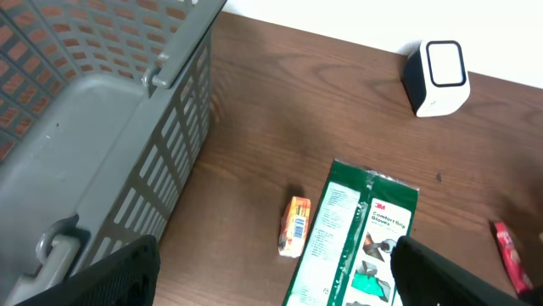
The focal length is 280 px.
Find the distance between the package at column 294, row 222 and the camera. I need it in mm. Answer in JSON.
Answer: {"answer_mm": 363}
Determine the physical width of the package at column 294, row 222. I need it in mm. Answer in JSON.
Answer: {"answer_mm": 34}
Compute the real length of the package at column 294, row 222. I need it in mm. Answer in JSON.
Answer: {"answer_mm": 77}
